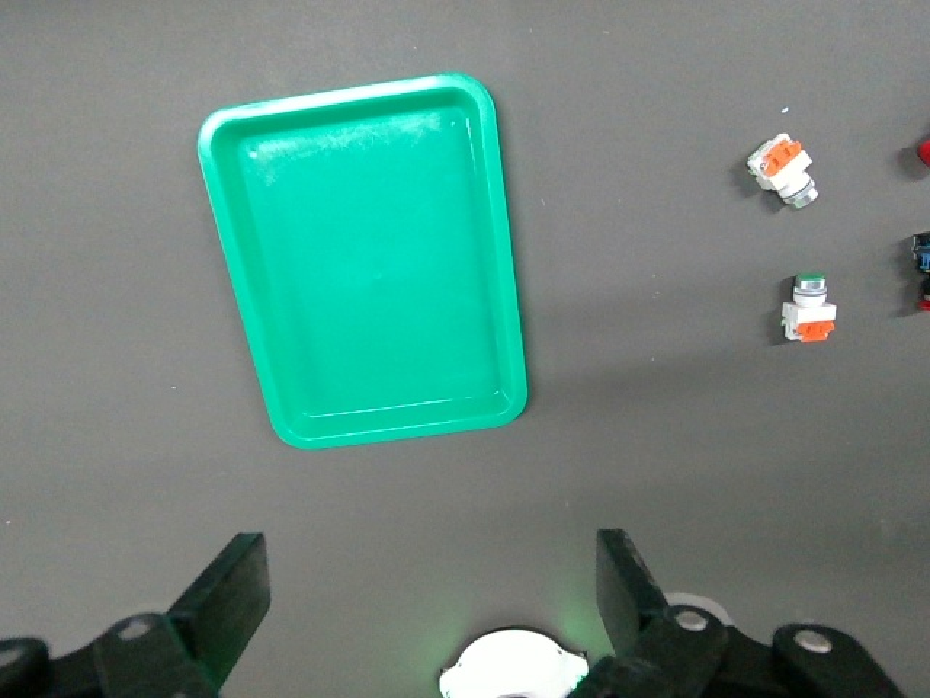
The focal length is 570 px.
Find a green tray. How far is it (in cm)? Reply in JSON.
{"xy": [379, 262], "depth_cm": 55.4}
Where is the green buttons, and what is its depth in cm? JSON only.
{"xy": [783, 166], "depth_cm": 49.5}
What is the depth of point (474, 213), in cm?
53.7
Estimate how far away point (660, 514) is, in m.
0.645
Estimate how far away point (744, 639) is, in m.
0.109
